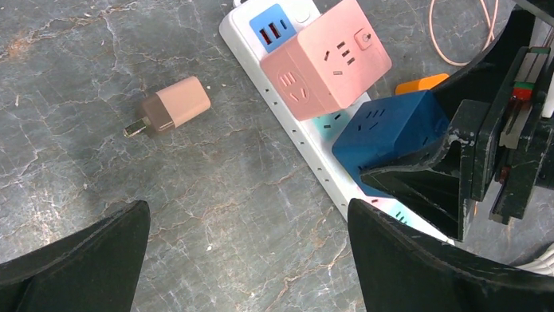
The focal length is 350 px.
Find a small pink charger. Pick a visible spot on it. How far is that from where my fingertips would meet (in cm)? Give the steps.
Where the fingertips would meet: pixel (247, 208), depth: about 14.9 cm
Small pink charger: pixel (332, 61), depth: about 22.7 cm
Forward = object depth - fingertip depth = 22.7 - 14.9 = 7.8 cm
Right of the fingertips: about 5.5 cm
Down from the fingertips: about -8.7 cm
Total distance = sqrt(forward^2 + right^2 + down^2) = sqrt(7.8^2 + 5.5^2 + (-8.7)^2) = 12.9 cm
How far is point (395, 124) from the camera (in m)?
0.233
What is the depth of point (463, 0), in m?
0.416
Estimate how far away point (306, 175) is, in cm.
32.2
